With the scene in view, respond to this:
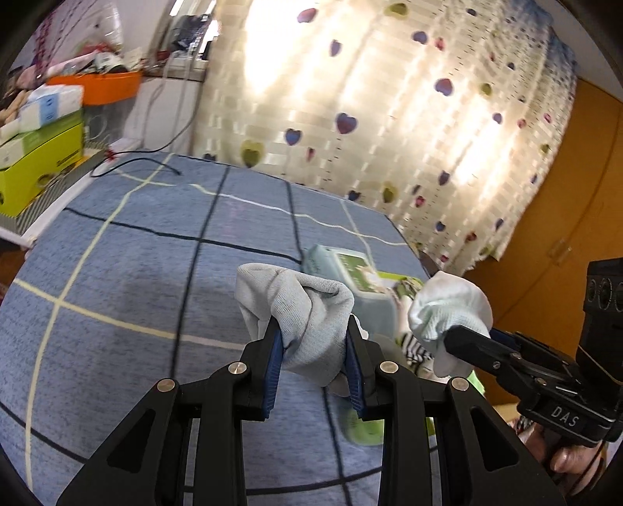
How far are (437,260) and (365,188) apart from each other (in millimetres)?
567

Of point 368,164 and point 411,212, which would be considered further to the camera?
point 411,212

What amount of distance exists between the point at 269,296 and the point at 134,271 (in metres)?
0.238

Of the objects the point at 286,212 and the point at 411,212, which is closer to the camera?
the point at 286,212

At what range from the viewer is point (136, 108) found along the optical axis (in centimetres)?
45.4

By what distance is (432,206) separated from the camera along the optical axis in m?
0.886

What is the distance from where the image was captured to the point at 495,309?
0.842 meters

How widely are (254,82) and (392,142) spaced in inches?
17.19

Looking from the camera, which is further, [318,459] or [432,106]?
[432,106]

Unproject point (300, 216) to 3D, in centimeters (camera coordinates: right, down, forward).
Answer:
(-1.9, -9.4, 50.3)

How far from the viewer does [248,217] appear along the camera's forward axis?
426 millimetres

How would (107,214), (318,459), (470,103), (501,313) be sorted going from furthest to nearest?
1. (501,313)
2. (470,103)
3. (107,214)
4. (318,459)

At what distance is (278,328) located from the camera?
10.4 centimetres

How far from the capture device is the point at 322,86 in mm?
502

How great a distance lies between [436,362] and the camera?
5.31 inches

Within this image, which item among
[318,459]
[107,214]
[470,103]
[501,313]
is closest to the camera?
[318,459]

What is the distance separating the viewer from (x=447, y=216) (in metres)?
0.906

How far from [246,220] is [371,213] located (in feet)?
1.345

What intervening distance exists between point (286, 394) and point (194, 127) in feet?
1.982

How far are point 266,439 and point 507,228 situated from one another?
1.174 metres

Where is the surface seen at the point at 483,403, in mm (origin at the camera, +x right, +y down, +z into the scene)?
(55, 45, 50)

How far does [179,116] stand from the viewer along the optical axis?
0.520 metres

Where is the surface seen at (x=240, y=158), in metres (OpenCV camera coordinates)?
(-0.183, -0.272, 0.574)
